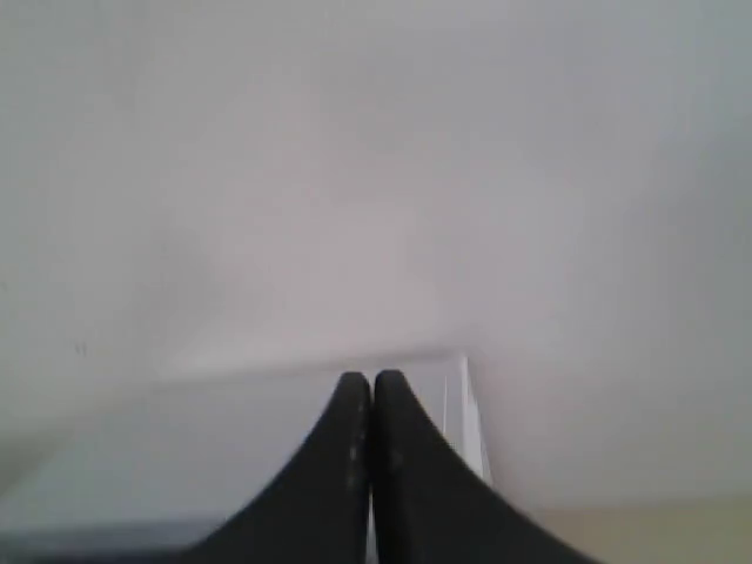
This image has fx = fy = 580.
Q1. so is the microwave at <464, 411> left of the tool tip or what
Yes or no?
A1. No.

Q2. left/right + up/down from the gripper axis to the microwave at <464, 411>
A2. It's 8.2cm right and 22.6cm down.

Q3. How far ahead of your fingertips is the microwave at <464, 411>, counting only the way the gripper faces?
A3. Close to 32.0cm.

